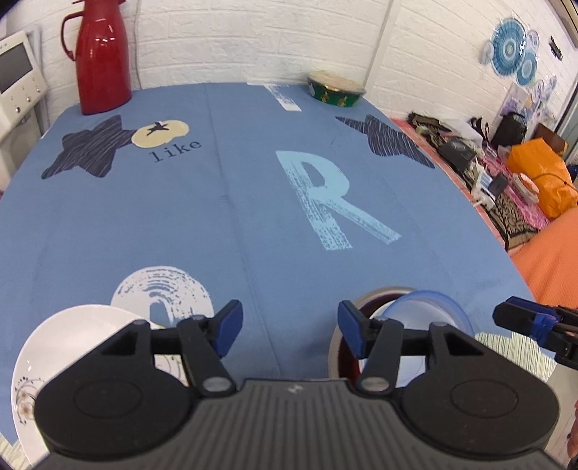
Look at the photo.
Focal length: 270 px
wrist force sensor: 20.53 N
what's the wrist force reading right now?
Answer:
The wrist force sensor reads 20.53 N.
How far off is the green tin at pixel column 336, row 92 from the red thermos at pixel column 101, row 58 (centimeters)? Round it. Digits only.
Answer:
57
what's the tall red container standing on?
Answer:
the blue table
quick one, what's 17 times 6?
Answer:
it's 102
If I'm looking through this camera, how far away is point column 153, row 247 (centimeters)? Round it. Digits only.
Answer:
26
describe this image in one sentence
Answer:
A black gripper hovers over a blue table holding a few dishes and containers, with a white brick wall behind and a clutter of cables off to the right.
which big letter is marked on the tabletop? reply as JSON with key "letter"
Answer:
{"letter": "R"}
Of the two, the blue bowl at pixel column 430, row 307 and the green tin at pixel column 336, row 92, which is closest to the camera?
Answer:
blue bowl
How far from the camera would you say the red thermos at pixel column 101, row 58 is (centimeters)? Round it. Digits only.
Answer:
36
